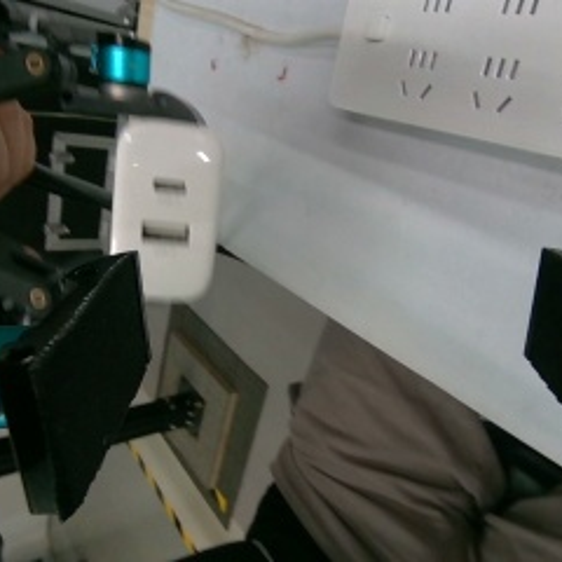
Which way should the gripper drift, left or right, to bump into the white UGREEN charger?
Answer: Left.
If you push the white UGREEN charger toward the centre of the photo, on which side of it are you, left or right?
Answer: Left.
